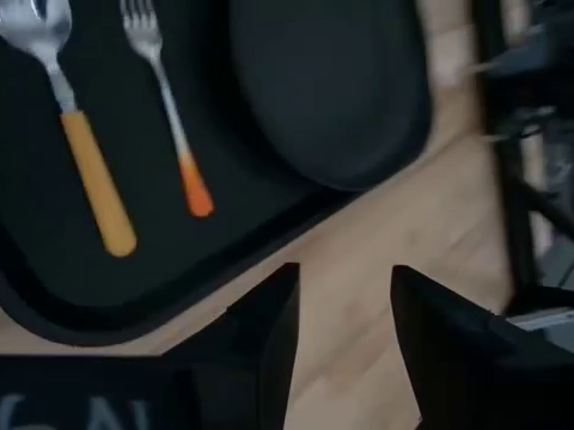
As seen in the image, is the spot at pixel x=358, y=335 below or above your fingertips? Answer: Below
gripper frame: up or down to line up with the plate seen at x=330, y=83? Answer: Up
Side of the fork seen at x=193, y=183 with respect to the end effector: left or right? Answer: Left
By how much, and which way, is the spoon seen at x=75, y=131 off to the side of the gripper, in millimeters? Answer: 161 mm left
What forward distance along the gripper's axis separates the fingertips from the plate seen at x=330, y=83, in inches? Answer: 11.8 in
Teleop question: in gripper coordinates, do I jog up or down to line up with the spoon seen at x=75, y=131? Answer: Up
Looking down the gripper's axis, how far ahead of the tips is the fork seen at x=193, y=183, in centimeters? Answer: 18.7 cm
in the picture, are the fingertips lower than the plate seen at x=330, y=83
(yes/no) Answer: Yes
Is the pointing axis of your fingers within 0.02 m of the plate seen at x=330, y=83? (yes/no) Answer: No
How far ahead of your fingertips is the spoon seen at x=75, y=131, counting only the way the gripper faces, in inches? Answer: 5.8 in
